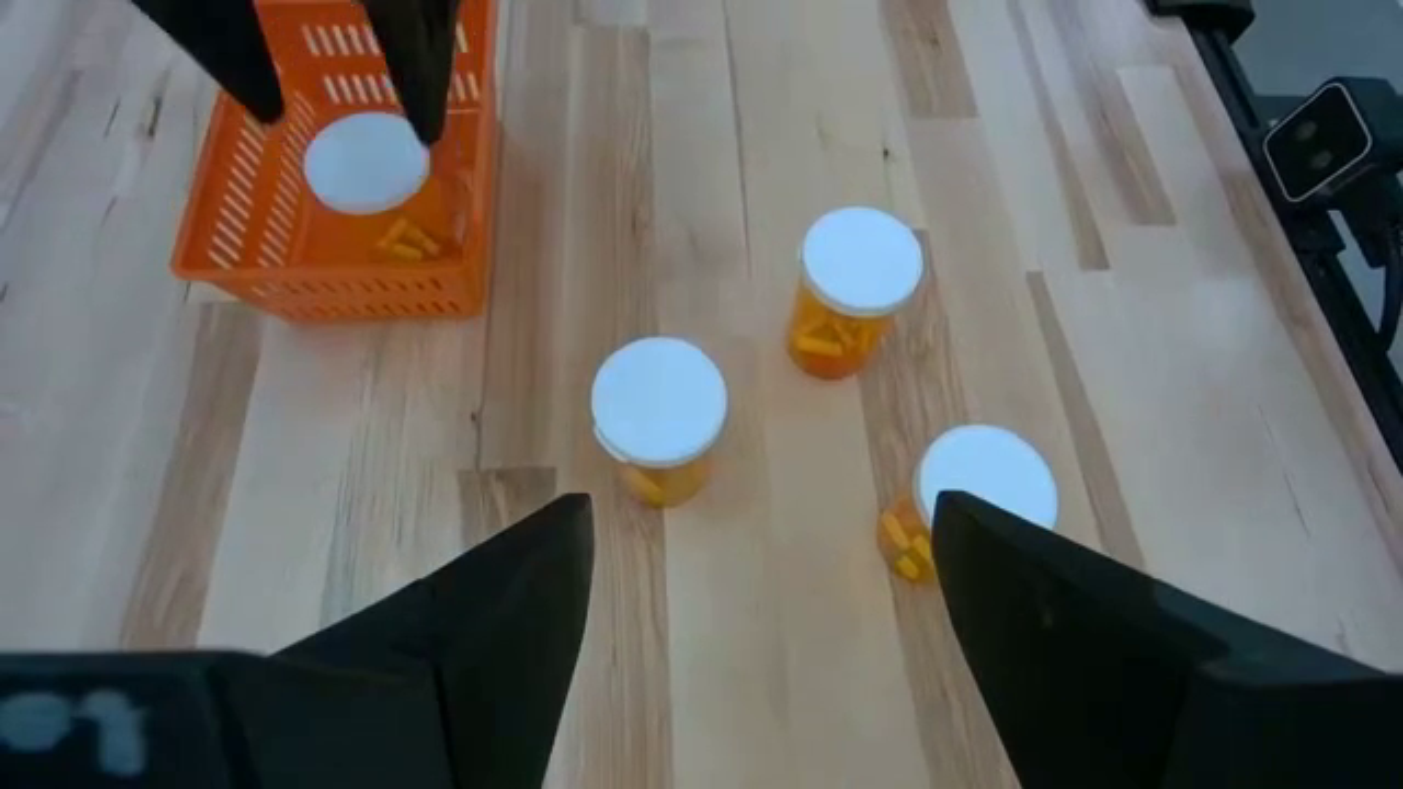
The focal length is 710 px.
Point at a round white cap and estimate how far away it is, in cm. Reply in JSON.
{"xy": [864, 261], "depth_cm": 26.0}
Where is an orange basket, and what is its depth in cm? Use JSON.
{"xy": [255, 248], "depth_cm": 30.2}
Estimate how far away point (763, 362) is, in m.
0.316
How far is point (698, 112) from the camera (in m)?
0.375
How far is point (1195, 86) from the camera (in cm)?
39.7
